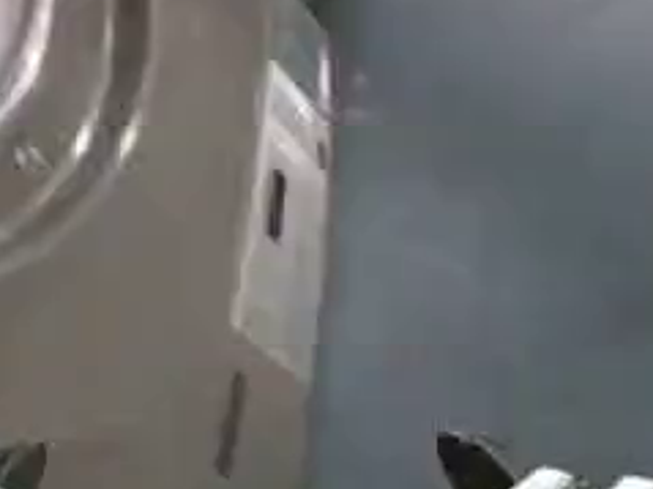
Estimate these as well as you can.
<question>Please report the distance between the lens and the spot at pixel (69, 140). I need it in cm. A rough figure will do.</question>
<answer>Close to 53 cm.</answer>
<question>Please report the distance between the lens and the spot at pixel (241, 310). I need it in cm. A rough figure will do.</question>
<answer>Close to 63 cm.</answer>
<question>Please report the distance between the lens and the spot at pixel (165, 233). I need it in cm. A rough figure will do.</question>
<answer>Close to 58 cm.</answer>
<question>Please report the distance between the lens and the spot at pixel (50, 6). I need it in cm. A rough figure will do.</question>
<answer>Close to 57 cm.</answer>
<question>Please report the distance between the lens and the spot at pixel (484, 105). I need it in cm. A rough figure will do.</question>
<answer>Close to 75 cm.</answer>
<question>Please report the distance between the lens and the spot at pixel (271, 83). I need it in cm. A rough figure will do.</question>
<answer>Close to 75 cm.</answer>
